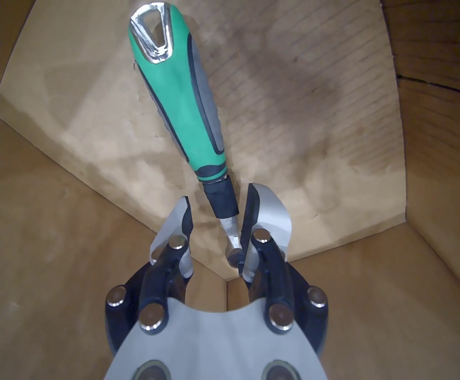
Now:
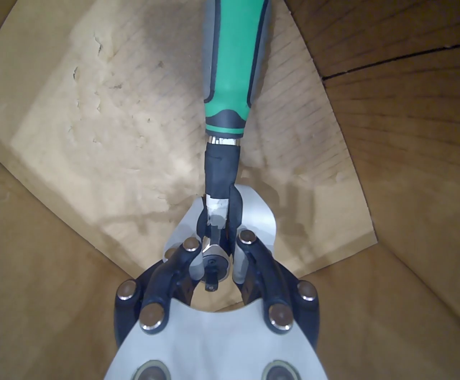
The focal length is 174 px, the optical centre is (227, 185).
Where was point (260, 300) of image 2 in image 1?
on the gripper
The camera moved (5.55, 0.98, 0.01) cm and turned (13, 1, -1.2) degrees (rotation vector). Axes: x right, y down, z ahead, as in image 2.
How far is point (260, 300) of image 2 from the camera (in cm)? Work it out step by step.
In image 1: it moves with the camera, so can't triangulate
Depth by eye ~ 6.5 cm
